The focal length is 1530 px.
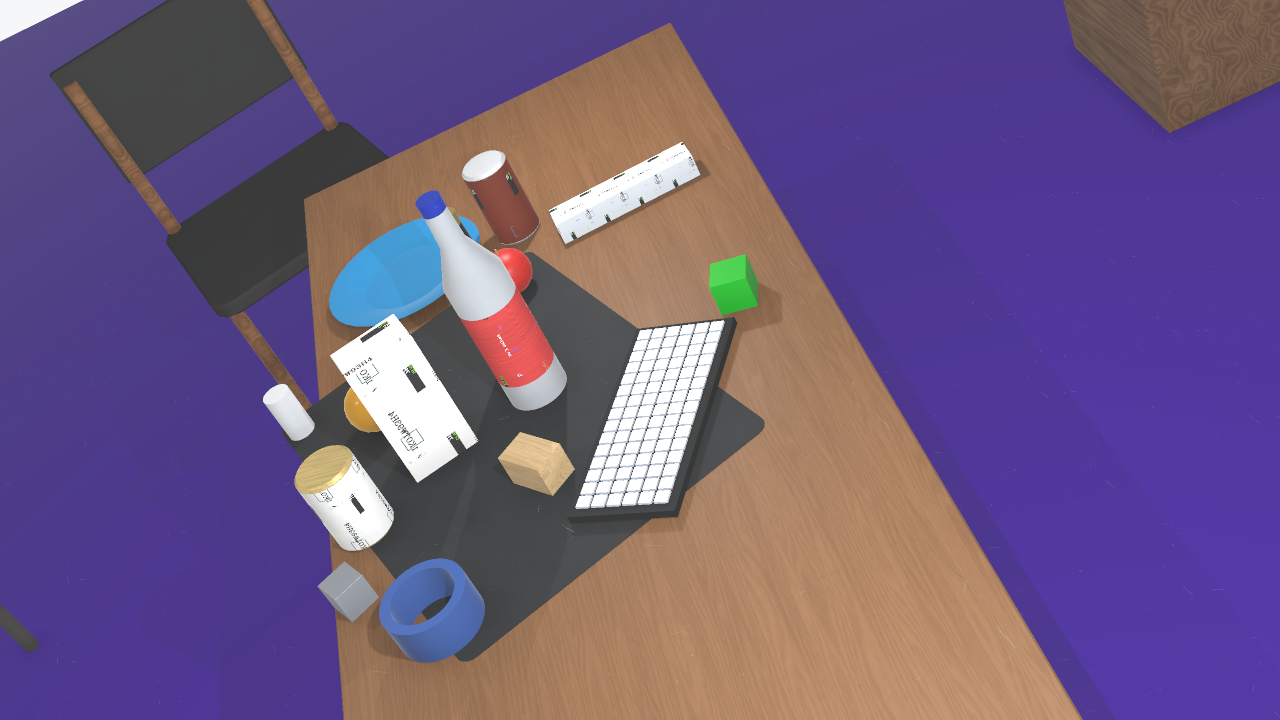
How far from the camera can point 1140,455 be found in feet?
7.59

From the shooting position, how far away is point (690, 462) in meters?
1.66

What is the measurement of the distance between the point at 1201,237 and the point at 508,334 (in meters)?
1.40

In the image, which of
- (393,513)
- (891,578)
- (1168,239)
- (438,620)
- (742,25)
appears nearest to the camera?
(891,578)

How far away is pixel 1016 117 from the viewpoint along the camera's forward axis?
3.06 m

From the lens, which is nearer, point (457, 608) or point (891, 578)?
point (891, 578)

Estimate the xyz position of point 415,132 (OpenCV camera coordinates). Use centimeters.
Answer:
(-59.3, -60.1, 403.9)

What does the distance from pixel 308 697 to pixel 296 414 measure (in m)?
0.83

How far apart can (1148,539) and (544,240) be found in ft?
3.16

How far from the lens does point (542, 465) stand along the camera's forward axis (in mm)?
1703

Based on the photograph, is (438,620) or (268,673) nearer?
(438,620)

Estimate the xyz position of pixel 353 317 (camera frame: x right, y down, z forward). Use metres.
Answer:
(-0.401, -0.060, 2.142)

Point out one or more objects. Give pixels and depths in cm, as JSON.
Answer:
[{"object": "plate", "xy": [392, 276], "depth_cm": 220.4}]

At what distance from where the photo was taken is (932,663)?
4.471 feet

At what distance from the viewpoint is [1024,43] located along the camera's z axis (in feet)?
10.66

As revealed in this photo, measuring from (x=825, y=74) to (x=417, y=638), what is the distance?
220.2cm

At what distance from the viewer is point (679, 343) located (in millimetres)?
1811

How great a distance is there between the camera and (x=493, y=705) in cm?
152.7
